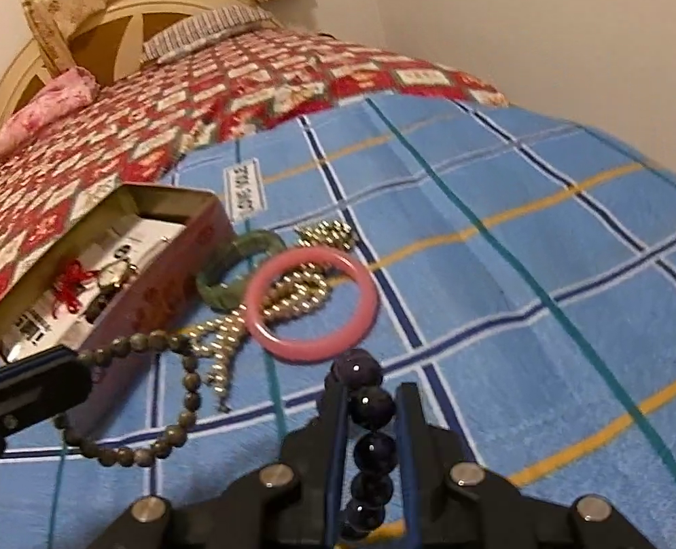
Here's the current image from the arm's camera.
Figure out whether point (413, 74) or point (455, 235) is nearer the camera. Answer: point (455, 235)
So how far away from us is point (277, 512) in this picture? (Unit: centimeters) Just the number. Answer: 6.9
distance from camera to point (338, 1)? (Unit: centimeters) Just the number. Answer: 208.8
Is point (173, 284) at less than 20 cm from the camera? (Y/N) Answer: N
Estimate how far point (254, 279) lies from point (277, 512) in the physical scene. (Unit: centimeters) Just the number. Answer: 19.4
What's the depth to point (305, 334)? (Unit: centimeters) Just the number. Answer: 24.0
